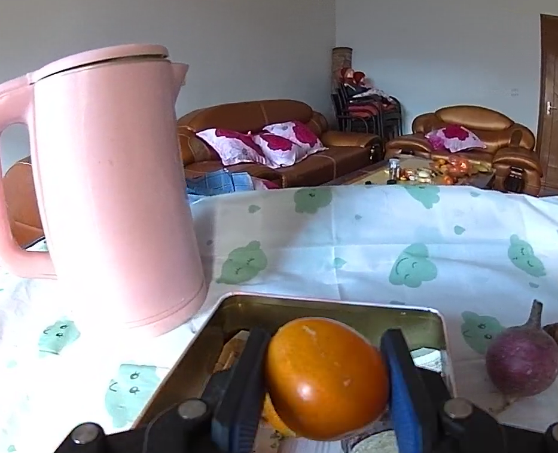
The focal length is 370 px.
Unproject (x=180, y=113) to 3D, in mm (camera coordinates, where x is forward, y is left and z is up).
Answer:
(2779, 802, 908)

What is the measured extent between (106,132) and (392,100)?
4263mm

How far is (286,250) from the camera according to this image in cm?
38.5

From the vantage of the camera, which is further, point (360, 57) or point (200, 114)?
point (360, 57)

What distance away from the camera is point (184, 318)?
0.30 meters

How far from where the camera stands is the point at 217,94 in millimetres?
3039

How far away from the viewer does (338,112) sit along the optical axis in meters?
4.13

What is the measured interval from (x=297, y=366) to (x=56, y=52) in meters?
2.57

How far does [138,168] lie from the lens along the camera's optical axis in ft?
0.83

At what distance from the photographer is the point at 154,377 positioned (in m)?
0.23

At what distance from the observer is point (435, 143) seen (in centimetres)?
320.8

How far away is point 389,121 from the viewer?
394.2 cm

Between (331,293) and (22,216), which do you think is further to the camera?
(22,216)

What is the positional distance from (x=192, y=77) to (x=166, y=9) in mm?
637

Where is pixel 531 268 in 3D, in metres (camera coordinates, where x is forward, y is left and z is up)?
(0.336, -0.280, -0.044)

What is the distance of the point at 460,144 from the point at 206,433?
11.550ft

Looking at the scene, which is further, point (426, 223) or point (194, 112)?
point (194, 112)

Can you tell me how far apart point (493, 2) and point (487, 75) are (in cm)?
93.7

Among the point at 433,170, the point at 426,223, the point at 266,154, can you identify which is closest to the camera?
the point at 426,223

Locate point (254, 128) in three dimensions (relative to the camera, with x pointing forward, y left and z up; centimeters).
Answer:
(298.6, 21.6, 82.0)

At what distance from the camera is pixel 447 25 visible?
350.2cm

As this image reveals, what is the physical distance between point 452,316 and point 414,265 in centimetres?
8.5

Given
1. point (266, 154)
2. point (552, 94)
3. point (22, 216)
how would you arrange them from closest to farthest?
point (22, 216) < point (266, 154) < point (552, 94)
